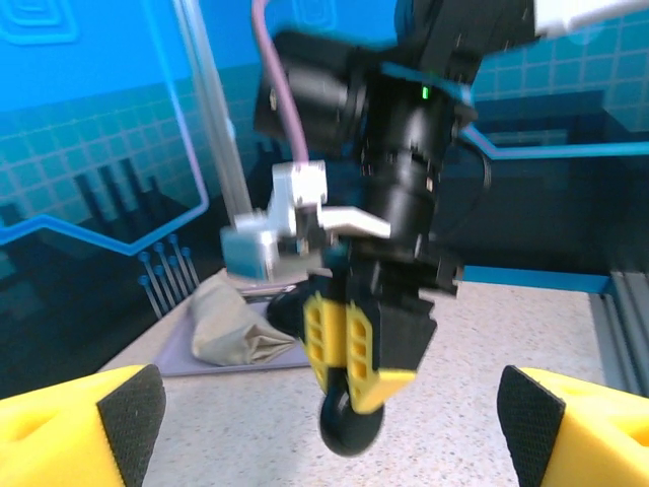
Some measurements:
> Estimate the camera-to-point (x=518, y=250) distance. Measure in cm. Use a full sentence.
The z-distance from the camera to point (x=518, y=250) is 70.4cm.
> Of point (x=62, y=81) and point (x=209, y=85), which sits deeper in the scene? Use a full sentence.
Of point (x=62, y=81) and point (x=209, y=85), the more distant from the viewpoint is point (x=209, y=85).
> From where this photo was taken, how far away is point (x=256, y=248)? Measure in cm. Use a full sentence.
Relative to the camera, point (x=256, y=248) sits at a depth of 18.1cm.
